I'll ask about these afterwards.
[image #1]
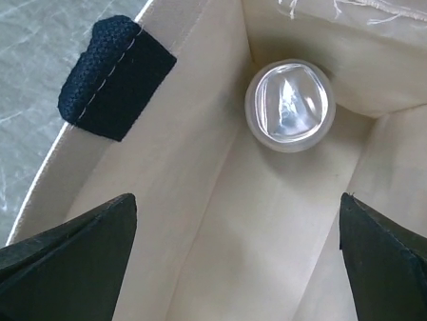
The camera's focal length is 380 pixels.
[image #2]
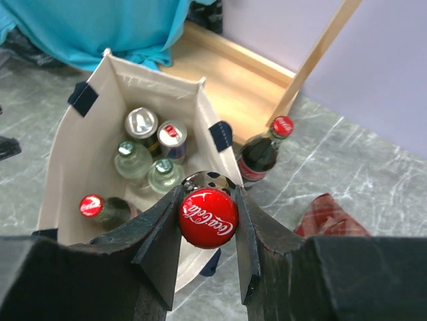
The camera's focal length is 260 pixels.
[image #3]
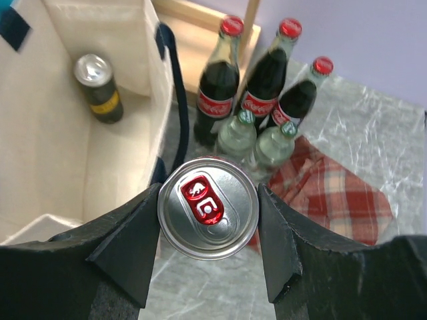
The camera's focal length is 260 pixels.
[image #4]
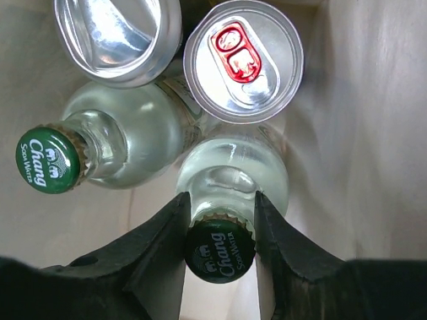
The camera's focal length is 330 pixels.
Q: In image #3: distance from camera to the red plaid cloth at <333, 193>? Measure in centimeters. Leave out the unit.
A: 51.2
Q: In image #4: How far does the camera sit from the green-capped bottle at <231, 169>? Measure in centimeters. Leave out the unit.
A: 16.1
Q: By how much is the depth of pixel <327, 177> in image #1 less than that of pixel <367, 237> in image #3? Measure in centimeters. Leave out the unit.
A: 13.7
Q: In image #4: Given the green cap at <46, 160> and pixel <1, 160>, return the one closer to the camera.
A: green cap at <46, 160>
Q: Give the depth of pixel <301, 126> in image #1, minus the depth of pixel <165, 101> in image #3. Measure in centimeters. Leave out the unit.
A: -9.5
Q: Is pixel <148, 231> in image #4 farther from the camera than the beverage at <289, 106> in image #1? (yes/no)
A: no
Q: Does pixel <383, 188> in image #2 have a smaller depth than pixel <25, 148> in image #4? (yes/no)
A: no
